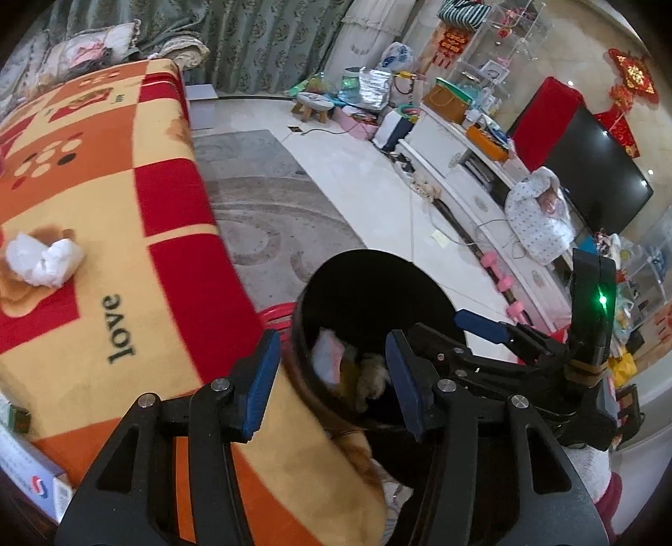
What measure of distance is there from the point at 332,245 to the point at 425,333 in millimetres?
797

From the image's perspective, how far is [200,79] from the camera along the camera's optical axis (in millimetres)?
1278

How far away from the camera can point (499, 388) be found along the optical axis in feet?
0.366

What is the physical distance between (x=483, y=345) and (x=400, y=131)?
4.654 ft

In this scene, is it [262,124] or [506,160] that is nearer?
[506,160]

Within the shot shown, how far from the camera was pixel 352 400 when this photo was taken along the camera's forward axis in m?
0.343

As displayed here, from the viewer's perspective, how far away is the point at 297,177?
1130 millimetres

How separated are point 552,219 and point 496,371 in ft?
4.274

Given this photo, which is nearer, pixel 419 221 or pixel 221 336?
pixel 221 336

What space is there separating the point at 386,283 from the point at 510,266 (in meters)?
1.264

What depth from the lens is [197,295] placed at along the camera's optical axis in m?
0.184

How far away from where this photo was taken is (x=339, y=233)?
39.76 inches

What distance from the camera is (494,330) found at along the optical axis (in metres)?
0.200

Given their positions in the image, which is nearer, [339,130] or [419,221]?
[419,221]

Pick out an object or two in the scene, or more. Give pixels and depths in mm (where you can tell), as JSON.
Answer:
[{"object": "white TV cabinet", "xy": [462, 168], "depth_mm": 1297}, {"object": "bin", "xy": [357, 286], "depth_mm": 326}, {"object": "white tissue wad", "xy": [42, 261]}, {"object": "pink wrapper", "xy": [328, 357]}]

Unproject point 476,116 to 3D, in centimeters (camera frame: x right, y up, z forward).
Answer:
(85.4, 93.8, 115.2)

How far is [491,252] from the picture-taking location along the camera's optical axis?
127.3cm

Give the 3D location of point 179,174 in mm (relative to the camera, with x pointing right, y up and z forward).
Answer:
(-177, 116, 247)
